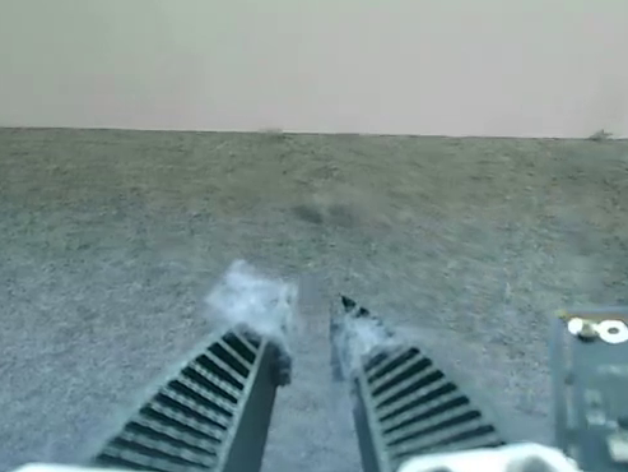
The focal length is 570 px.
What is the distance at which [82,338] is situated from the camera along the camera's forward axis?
0.277m

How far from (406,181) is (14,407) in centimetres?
26.9

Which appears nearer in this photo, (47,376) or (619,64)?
(47,376)

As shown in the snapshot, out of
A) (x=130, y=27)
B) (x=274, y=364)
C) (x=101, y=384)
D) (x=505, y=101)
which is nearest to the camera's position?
(x=274, y=364)

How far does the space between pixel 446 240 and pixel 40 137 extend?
30.2 centimetres

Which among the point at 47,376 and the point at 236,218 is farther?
the point at 236,218

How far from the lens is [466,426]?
9.0cm

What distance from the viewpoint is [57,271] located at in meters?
0.312

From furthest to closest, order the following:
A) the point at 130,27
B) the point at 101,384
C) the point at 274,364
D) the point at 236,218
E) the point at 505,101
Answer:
the point at 505,101, the point at 130,27, the point at 236,218, the point at 101,384, the point at 274,364

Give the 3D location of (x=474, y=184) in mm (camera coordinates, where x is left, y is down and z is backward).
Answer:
(-112, -36, -400)

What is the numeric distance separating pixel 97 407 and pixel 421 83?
0.322m

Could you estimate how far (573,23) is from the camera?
416 millimetres

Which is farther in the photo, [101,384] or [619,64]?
[619,64]

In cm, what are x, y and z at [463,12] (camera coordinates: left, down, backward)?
(-10.7, -16.0, -40.8)

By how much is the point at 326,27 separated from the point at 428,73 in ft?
0.284

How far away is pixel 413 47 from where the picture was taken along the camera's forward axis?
1.387 ft

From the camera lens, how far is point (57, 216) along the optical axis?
13.77 inches

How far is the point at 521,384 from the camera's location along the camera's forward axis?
265 millimetres

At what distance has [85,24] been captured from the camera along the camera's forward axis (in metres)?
0.401

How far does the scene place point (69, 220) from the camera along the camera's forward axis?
348 mm

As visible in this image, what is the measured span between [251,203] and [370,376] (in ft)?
0.899

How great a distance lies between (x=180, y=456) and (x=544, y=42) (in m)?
0.426

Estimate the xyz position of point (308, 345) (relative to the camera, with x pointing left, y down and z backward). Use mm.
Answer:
(2, 52, -279)
